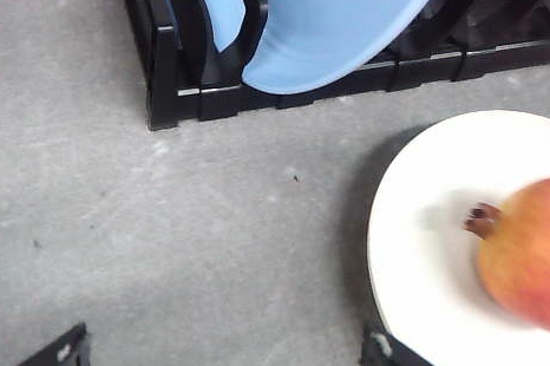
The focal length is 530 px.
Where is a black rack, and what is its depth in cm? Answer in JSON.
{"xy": [506, 11], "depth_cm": 33.8}
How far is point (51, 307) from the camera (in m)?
0.263
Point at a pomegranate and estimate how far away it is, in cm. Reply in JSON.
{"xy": [532, 259], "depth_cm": 25.0}
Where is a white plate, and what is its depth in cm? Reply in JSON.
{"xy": [475, 157], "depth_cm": 33.2}
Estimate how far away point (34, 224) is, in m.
0.279
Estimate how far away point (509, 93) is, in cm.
37.4
